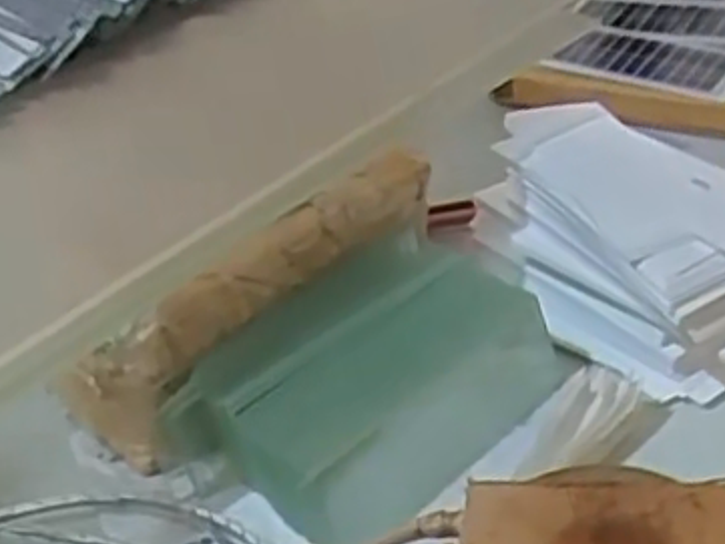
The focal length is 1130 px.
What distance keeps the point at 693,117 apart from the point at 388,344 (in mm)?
276

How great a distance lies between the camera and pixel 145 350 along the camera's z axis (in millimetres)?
468

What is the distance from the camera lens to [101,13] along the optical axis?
1.953 ft

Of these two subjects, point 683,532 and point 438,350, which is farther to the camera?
point 438,350

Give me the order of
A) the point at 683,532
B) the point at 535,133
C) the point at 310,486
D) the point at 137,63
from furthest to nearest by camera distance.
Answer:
the point at 137,63
the point at 535,133
the point at 310,486
the point at 683,532

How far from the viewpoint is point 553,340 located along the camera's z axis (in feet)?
1.723

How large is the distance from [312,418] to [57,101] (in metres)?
0.229

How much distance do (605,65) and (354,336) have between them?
1.011 ft

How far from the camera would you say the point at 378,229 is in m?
0.538

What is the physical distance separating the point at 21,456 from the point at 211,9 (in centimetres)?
26.6

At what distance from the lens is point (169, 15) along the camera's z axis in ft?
2.052

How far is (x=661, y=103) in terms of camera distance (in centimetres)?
65.7

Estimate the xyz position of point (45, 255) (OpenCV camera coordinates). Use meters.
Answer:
(-0.163, -0.008, 0.602)

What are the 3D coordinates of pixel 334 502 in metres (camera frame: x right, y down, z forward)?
(-0.011, 0.096, 0.468)

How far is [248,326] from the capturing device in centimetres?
49.0

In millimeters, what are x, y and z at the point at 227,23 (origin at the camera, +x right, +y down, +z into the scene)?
(-74, -139, 644)

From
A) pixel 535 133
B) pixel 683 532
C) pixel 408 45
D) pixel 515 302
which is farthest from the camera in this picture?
pixel 408 45

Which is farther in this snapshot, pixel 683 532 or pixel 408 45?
pixel 408 45

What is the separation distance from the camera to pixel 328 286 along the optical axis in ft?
1.684

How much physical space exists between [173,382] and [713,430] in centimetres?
22.9

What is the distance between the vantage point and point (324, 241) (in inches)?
20.36

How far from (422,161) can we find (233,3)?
0.538ft

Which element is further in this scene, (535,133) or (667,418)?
(535,133)
